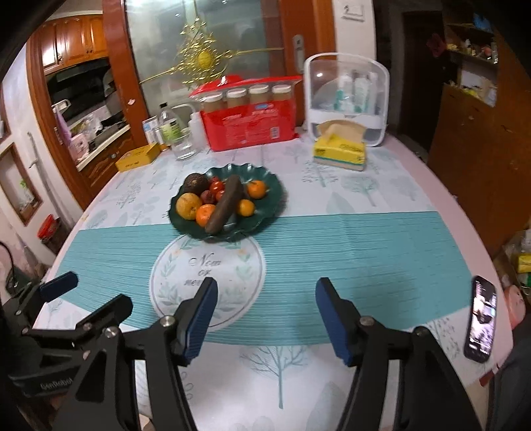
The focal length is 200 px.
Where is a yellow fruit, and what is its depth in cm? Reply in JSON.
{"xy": [189, 202], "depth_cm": 36.1}
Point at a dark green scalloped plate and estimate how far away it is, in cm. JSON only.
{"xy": [266, 205], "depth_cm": 38.9}
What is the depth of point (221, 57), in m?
0.536
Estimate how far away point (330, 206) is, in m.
0.383
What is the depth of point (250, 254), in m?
0.325
